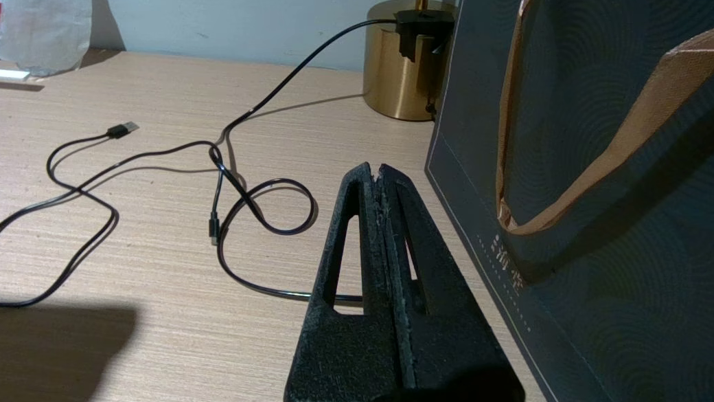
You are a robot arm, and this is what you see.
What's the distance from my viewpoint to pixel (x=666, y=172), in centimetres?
roughly 19 cm
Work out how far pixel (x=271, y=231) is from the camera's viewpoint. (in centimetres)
roughly 40 cm
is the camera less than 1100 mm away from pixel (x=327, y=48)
yes
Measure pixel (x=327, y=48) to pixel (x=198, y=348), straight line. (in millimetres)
roughly 452 mm
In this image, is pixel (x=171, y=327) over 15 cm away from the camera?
yes
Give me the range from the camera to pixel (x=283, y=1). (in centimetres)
roughly 58 cm
